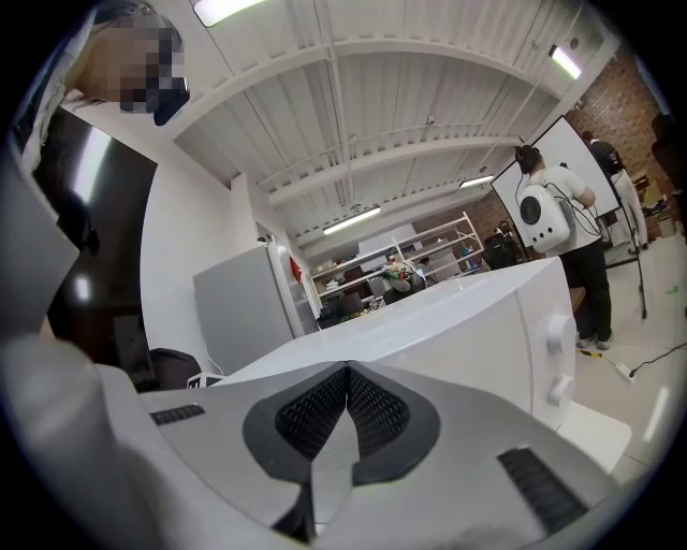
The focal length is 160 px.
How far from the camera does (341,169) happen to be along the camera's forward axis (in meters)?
2.067

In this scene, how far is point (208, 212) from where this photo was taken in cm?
109.8

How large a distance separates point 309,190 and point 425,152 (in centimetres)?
194.0

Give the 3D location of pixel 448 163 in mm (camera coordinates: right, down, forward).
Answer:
(2167, -2397, 2686)

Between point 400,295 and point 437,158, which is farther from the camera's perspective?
point 437,158

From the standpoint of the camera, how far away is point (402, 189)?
3.267 m

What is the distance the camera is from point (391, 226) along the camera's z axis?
12.833 feet

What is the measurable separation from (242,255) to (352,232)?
333.6cm

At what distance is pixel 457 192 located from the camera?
3.699 meters

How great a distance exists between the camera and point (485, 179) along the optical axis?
2795 millimetres

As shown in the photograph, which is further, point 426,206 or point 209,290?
point 426,206

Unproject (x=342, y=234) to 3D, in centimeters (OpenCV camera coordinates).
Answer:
(-7.1, -103.0, 388.4)

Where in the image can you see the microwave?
(429,332)

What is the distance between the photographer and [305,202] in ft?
8.618

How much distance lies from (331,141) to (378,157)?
2.528 ft

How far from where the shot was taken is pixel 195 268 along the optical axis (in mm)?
844

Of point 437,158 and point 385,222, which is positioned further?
point 385,222

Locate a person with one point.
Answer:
[554, 227]

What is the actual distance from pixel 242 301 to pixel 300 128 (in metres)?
1.843
